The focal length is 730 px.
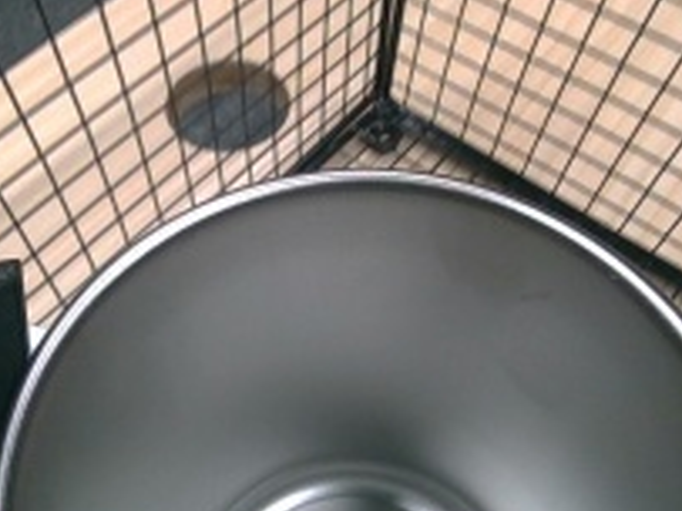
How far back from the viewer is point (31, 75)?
0.297 meters

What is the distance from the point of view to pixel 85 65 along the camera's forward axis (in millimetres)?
297

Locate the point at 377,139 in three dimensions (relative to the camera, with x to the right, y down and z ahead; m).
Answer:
(0.014, -0.044, 0.280)

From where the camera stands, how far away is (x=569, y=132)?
11.49 inches

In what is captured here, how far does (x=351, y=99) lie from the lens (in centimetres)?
28.0

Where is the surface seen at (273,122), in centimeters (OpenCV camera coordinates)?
(-2.7, -5.2, 28.2)

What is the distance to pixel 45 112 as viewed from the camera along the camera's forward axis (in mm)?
284

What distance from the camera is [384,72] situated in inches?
10.71

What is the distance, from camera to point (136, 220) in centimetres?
25.8

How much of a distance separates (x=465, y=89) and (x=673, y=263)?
4.08 inches

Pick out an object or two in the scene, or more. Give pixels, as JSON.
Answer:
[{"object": "shiny metal cup", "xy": [388, 425]}]

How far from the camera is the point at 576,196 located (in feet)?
0.902
